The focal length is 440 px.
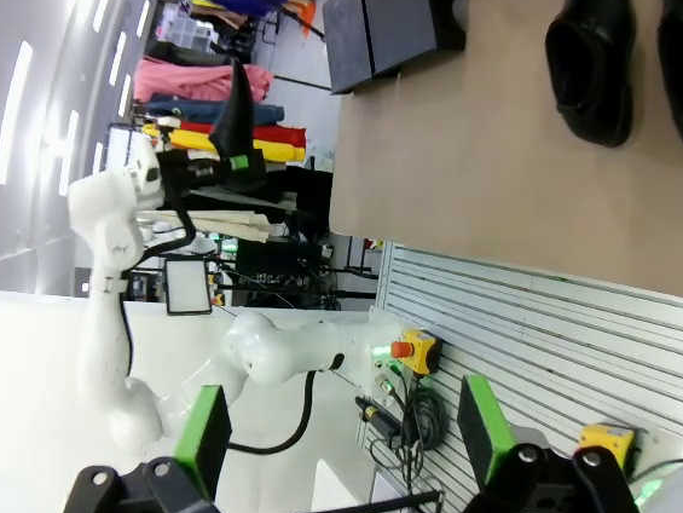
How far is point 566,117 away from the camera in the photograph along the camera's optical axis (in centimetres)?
41.3

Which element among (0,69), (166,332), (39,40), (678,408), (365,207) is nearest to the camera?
(678,408)

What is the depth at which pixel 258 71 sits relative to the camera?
2076 mm

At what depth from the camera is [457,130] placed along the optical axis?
2.337 feet

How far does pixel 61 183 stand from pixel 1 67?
5.759ft

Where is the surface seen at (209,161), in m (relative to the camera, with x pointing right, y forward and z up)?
(-0.248, 0.791, 0.179)

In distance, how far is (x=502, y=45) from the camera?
610mm

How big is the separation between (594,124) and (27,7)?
4.856 metres

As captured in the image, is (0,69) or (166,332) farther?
(0,69)

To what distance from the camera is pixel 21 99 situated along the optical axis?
335.5cm

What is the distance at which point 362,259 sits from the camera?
282.1 centimetres

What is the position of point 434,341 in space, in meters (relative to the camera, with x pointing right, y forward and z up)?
(0.198, 0.908, -0.180)

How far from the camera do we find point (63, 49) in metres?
3.904

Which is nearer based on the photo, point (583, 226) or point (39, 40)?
point (583, 226)

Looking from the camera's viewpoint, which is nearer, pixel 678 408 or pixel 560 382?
pixel 678 408

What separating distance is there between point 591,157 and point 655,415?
0.359m

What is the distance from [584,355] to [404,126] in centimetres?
55.6

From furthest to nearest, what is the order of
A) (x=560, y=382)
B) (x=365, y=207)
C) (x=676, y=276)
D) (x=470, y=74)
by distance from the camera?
(x=365, y=207)
(x=470, y=74)
(x=560, y=382)
(x=676, y=276)

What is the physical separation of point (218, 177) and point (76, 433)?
874 mm

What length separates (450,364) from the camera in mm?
894

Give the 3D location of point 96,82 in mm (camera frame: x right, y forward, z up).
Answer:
(-3229, 4873, 2304)

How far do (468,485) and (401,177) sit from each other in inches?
25.50

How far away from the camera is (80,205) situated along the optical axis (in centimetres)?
65.0
